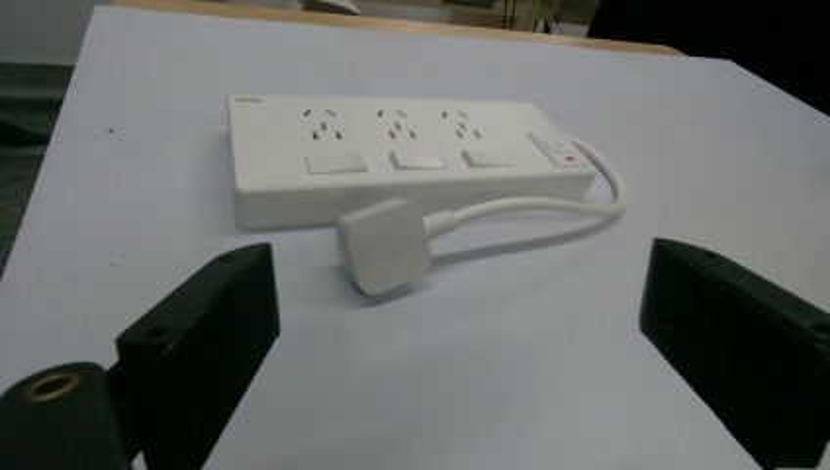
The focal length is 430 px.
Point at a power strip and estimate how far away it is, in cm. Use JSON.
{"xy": [333, 153], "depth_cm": 22.2}
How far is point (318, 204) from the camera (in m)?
0.209
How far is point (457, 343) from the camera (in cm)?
18.4
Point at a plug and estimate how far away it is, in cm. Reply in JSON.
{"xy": [382, 232], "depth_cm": 18.0}
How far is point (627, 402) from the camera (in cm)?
18.1
